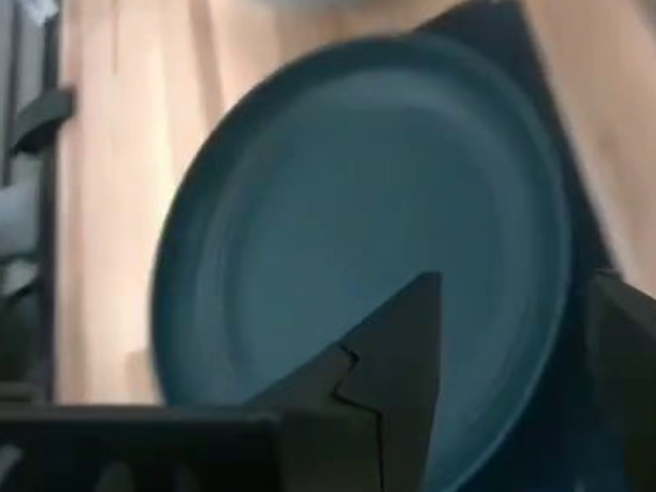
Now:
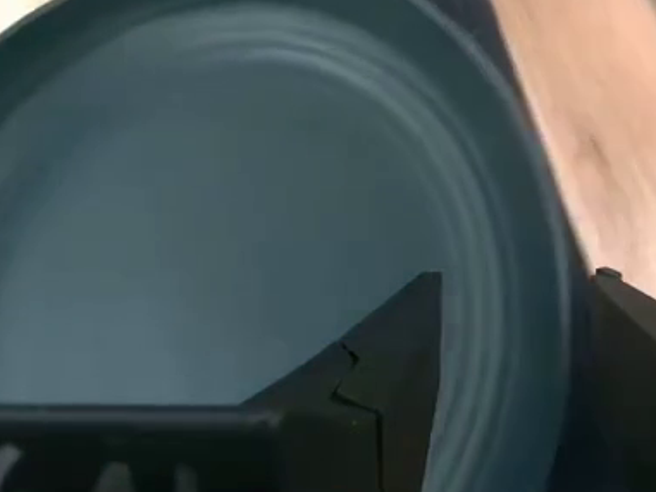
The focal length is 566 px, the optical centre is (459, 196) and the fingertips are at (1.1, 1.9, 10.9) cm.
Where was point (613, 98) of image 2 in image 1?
[625, 103]
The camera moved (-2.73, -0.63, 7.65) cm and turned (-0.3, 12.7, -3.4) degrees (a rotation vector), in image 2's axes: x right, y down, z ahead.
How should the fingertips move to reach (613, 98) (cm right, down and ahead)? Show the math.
Same point in image 1: (625, 103)
Lens distortion: small
Corrected for the turn = (625, 103) rotated by (0.3, -12.7, 3.4) degrees = (500, 110)
Disparity in x = 500 - 613 = -113 px
Pixels from centre = 500 - 459 = 41 px
Depth = (focal length * move right - pixels from centre * move ahead) / disparity = (566 * (-2.73) - 41 * 7.65) / (-113) = (-1545.18 - 313.65) / (-113) = -1858.83 / (-113) = 16.4 cm
Right of the camera = (x - centre x) * depth / focal length = (613 - 459) * 16.4 / 566 = 4.5 cm
Down from the camera = (y - centre y) * depth / focal length = (98 - 196) * 16.4 / 566 = -2.8 cm
From the fingertips = (right, down, depth) - fingertips = (4.5, -2.8, 16.4) - (1.1, 1.9, 10.9) = (3.4, -4.7, 5.5) cm
Between the fingers? no
